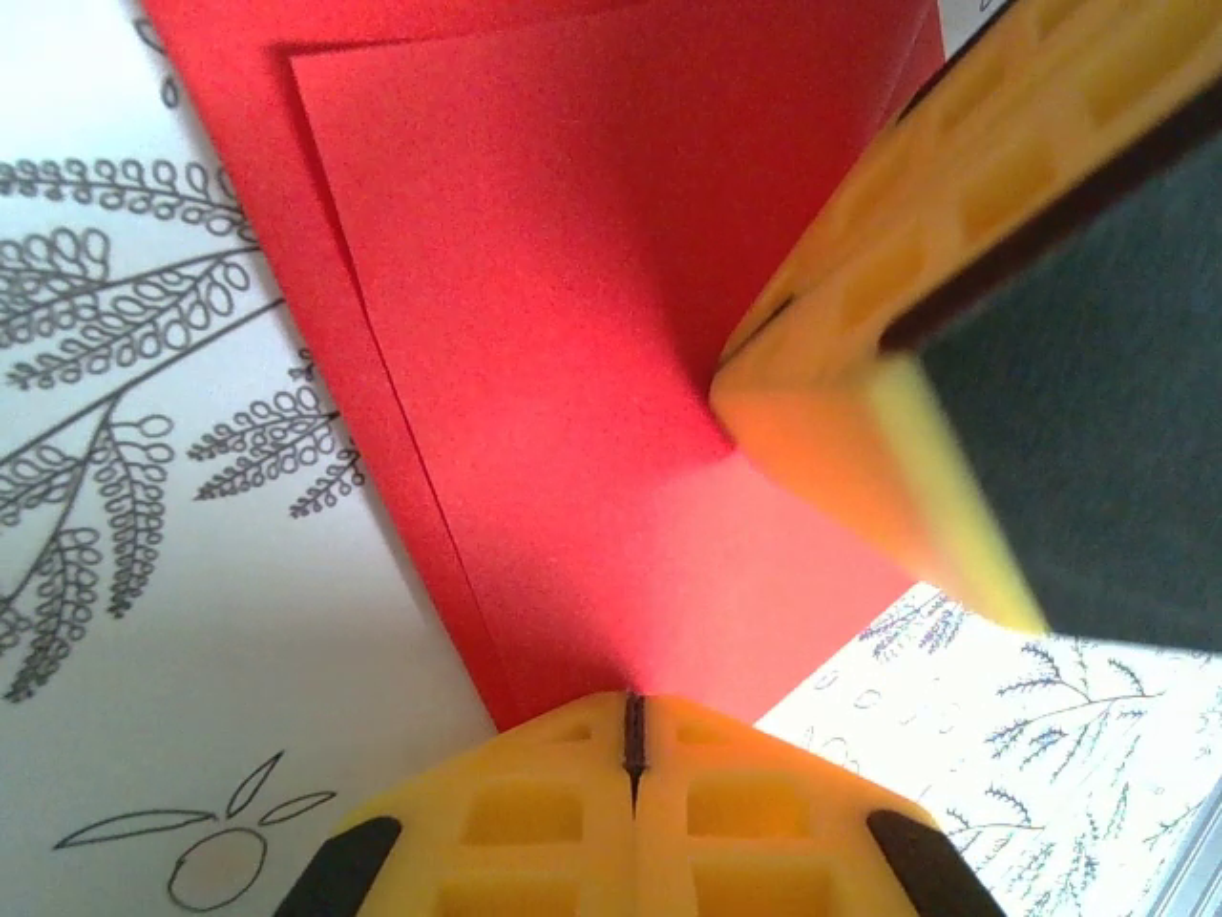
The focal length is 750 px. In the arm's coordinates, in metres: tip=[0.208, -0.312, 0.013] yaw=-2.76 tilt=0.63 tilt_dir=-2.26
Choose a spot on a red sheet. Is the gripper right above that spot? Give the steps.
Red sheet: at (600, 549)
Spot straight below the gripper: (624, 726)
Error right in the picture ≈ -0.004 m
Error up in the picture ≈ 0.024 m
Picture right, in the arm's axes = (cos(yaw), sin(yaw)) = (cos(-2.76), sin(-2.76)) = (-0.928, -0.372)
Picture up, in the arm's axes = (-sin(yaw), cos(yaw)) = (0.372, -0.928)
Move = error right * picture right + error up * picture up = -0.004 * (-0.928, -0.372) + 0.024 * (0.372, -0.928) = (0.013, -0.021) m
Goal = tip + move = (0.208, -0.312) + (0.013, -0.021) = (0.221, -0.333) m
Distance to move = sqrt(0.013^2 + (-0.021)^2) = 0.025 m
Lined up (within 0.02 m)? 0.025 >= 0.02, so no
